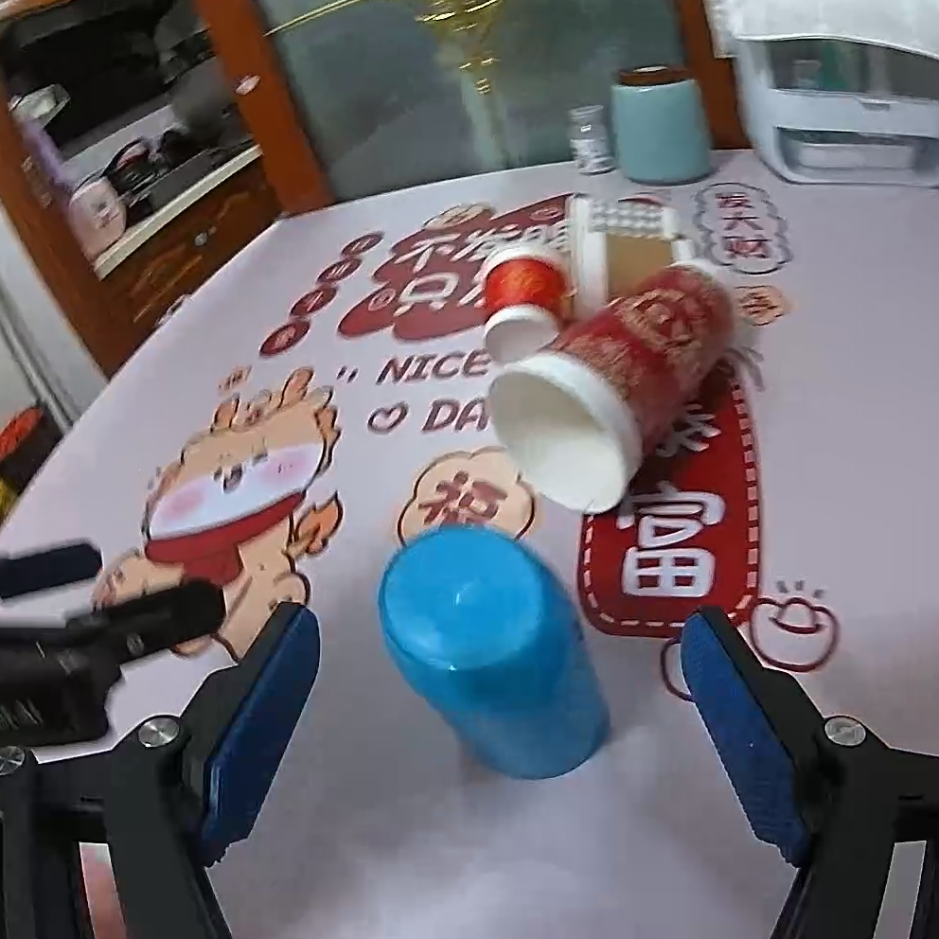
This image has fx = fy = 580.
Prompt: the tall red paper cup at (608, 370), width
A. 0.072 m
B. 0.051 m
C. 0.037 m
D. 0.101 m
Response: A. 0.072 m

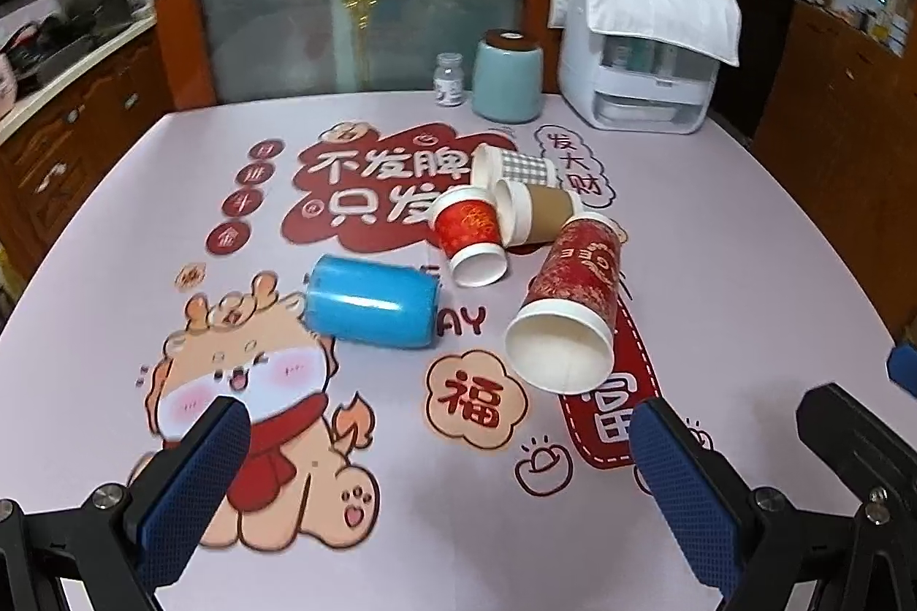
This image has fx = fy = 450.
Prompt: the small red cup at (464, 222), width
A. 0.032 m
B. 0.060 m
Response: B. 0.060 m

